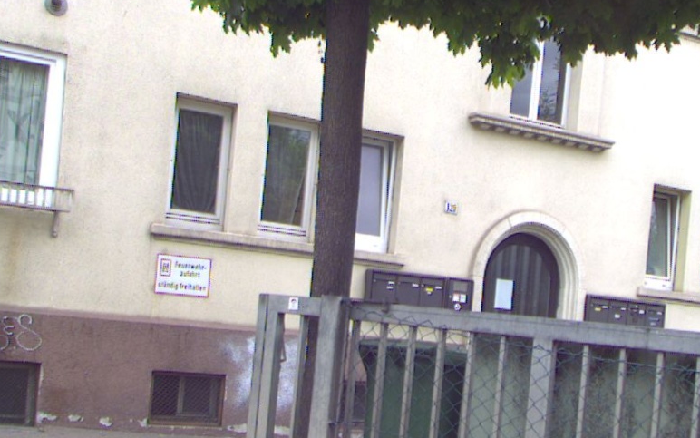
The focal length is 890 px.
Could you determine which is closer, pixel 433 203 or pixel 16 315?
pixel 16 315

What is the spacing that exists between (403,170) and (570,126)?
2172 millimetres

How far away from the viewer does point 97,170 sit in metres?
7.86

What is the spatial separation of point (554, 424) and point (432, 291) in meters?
5.47

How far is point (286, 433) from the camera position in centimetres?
825

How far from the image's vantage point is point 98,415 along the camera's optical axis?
7.60 metres

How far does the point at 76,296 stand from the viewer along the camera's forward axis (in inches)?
303

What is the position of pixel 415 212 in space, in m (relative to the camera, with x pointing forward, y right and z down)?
(9.00, 0.67, -0.06)

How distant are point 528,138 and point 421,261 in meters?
1.77

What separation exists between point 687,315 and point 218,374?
5.63 metres

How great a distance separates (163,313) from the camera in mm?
7995

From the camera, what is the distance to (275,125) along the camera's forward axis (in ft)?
28.4

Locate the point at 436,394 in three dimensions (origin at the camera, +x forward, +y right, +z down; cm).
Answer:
(389, 39, 75)

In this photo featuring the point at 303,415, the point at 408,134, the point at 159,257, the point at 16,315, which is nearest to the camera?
the point at 303,415

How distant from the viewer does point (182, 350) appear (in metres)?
7.95

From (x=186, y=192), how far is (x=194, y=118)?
658 millimetres

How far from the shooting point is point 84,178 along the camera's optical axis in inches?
307

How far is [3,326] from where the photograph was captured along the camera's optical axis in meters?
7.39

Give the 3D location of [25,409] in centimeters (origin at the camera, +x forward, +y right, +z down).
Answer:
(757, -273, 156)

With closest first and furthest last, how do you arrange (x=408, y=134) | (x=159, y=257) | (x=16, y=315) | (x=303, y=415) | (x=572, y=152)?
(x=303, y=415), (x=16, y=315), (x=159, y=257), (x=408, y=134), (x=572, y=152)

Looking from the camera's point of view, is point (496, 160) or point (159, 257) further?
point (496, 160)

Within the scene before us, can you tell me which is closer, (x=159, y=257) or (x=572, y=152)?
(x=159, y=257)

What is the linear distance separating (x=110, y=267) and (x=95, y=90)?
146cm
